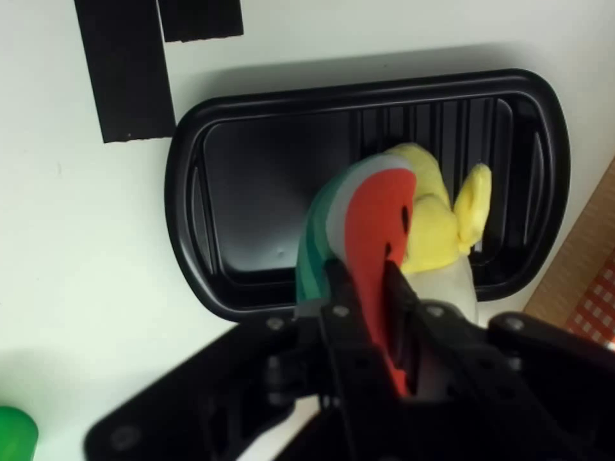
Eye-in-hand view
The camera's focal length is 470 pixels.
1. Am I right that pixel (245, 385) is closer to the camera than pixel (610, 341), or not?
yes
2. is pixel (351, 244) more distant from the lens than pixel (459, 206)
no
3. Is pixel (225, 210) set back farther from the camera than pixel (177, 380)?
yes
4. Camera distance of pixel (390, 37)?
That's 30.1 cm.
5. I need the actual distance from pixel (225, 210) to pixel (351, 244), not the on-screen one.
It's about 18.0 cm.
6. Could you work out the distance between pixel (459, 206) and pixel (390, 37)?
Around 11.5 cm, point to point.
